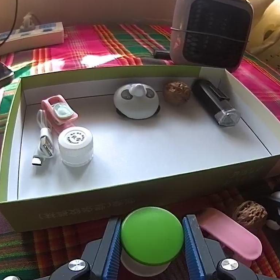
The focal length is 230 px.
1. Can you tell me whether the small heater at pixel 210,28 or the pink clip at pixel 59,109 is closer to the camera?
the pink clip
2. Which lies at a shorter distance from the camera: the white capped jar at pixel 75,145 or the green-lidded white jar at pixel 151,235?
the green-lidded white jar
3. When you look at this picture and think about how far things are from the camera, which would you say is nearer, the white round gadget at pixel 135,100 or the green cardboard box at pixel 114,204?
the green cardboard box
4. Before I do anything, I need to know how wide the white round gadget at pixel 135,100 is. Use m.
0.044 meters
5. Where along the depth axis is the black torch at pixel 215,102, counting from the camera (m)?
0.228 meters
